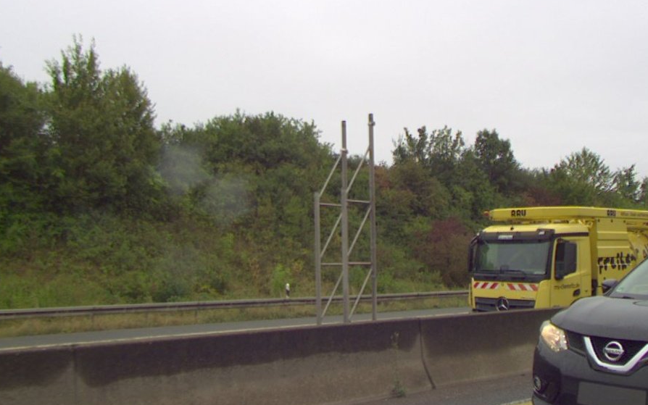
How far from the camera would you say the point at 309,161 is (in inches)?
1796

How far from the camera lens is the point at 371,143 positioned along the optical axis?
9.17 m

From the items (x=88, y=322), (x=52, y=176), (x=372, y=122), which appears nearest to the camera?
(x=372, y=122)

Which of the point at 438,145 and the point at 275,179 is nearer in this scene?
the point at 275,179

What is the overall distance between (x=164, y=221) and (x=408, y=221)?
16.0 meters

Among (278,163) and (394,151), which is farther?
(394,151)

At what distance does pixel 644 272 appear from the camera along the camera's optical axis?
6541 mm

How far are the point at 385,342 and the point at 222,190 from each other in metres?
32.5

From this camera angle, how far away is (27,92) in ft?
105

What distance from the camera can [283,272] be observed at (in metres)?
32.5

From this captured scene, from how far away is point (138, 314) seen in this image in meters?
26.9

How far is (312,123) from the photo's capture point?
50.0 meters

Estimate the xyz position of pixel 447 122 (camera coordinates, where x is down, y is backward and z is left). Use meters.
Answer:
(-5.66, -53.52, -9.16)

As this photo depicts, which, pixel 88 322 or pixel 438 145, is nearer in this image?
pixel 88 322

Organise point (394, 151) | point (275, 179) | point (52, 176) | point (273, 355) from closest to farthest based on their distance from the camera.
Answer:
point (273, 355)
point (52, 176)
point (275, 179)
point (394, 151)

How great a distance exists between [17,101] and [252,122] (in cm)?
1646

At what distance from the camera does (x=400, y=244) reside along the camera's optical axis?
145 feet

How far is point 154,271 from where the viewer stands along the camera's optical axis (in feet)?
100

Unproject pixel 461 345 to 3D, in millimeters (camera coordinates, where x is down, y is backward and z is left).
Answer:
(1635, -8478, -1636)

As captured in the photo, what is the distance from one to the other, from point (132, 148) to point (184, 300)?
13.7 metres

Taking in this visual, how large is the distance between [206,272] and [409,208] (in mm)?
17146

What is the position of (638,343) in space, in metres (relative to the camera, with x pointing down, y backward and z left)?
(0.96, -4.99, -2.22)

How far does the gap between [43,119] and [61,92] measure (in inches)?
91.7
